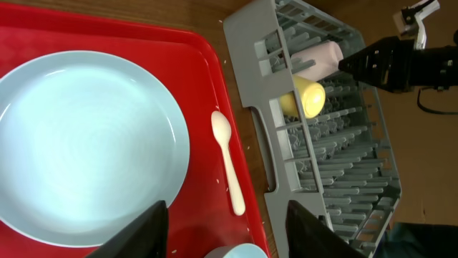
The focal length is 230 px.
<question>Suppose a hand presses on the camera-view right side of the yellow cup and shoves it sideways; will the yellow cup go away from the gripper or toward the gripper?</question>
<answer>Toward the gripper</answer>
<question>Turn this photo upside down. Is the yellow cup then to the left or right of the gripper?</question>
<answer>Left</answer>
